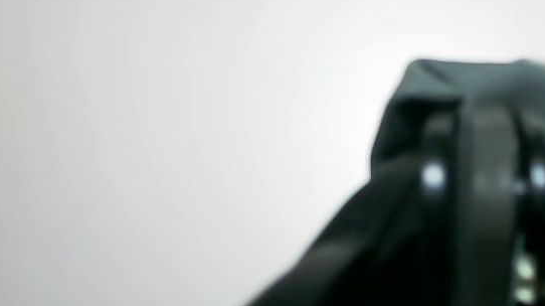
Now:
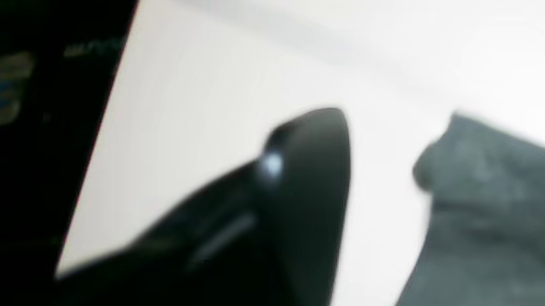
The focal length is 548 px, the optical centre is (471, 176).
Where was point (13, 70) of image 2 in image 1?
out of view
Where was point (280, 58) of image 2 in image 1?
out of view
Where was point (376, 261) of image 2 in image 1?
[42, 55]
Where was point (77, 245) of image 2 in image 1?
out of view
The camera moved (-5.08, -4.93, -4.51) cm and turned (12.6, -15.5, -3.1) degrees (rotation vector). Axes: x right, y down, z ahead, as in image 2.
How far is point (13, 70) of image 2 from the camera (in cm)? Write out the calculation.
Same point in image 1: out of view, so can't triangulate
Depth by eye: about 86.9 cm
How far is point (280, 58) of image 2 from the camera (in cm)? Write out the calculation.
Same point in image 1: out of view, so can't triangulate
Depth by eye: about 39.8 cm
